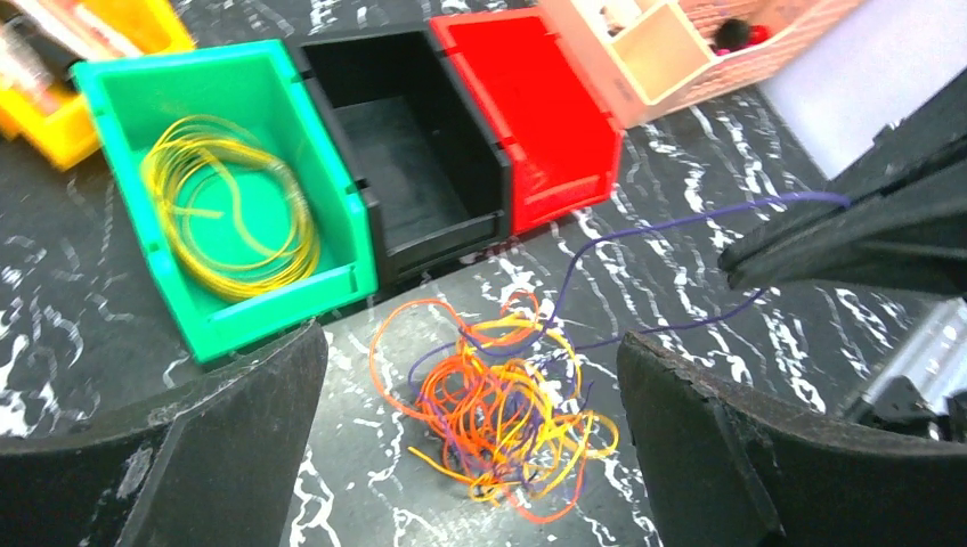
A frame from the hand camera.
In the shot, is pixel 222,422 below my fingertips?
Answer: Yes.
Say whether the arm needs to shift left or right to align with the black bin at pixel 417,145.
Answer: Easy: left.
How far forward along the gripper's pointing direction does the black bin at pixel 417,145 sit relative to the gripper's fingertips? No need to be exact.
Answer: Roughly 0.29 m.
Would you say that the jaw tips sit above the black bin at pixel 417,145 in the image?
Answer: No.
